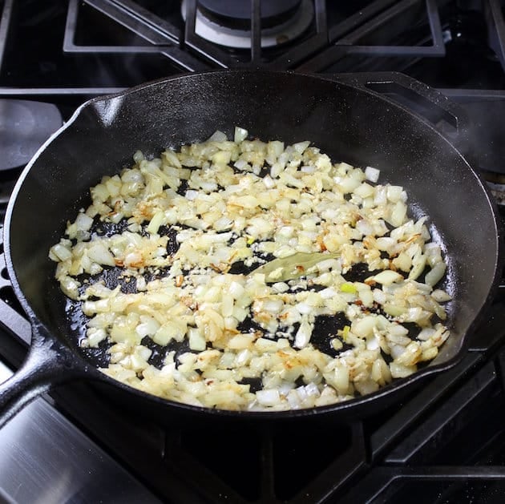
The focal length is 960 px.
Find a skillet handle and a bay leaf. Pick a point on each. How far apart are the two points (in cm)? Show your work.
Skillet handle: at (414, 99), depth ≈ 67.2 cm
Bay leaf: at (291, 266), depth ≈ 60.7 cm
Offset across the image ≈ 14.6 cm
Depth offset = 67.2 - 60.7 = 6.5 cm
Total distance = √(offset across the image² + depth offset²) = √(14.6² + 6.5²) = 16.0 cm
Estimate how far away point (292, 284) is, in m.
0.602
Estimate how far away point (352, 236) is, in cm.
62.6
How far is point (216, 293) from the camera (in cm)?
58.4
